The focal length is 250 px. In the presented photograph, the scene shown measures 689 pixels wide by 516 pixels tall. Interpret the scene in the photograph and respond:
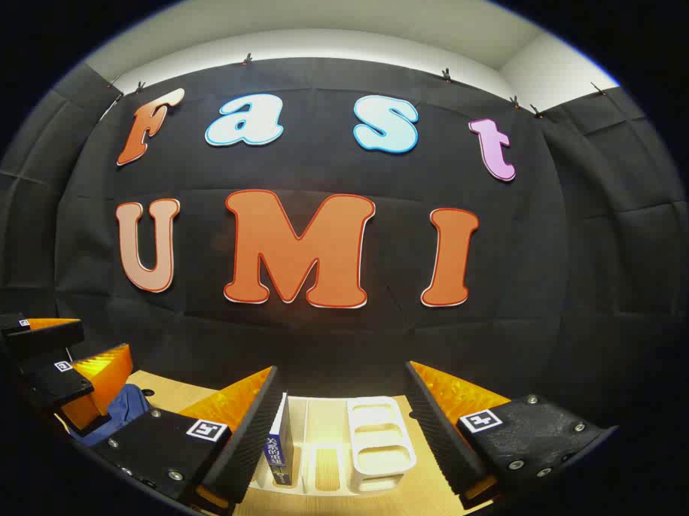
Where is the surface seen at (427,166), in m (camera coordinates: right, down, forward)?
(0.225, -0.279, 0.582)

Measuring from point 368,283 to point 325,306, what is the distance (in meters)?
0.12

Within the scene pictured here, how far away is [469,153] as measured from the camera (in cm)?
59.5

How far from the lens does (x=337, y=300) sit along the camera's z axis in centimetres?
57.7

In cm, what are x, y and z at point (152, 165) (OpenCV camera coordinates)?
(-56.6, -32.2, 49.6)

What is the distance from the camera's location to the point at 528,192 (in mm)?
614

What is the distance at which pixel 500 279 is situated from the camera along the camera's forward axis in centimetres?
61.9

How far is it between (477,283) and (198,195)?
81.2 cm

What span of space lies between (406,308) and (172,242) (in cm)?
65.6

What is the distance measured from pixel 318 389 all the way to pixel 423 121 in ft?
3.17

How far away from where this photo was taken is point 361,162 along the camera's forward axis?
1.860 feet

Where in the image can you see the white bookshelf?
(376, 444)

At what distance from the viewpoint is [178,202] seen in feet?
1.72

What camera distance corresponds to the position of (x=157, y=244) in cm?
51.7

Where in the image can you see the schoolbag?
(122, 408)

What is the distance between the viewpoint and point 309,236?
1.809 feet
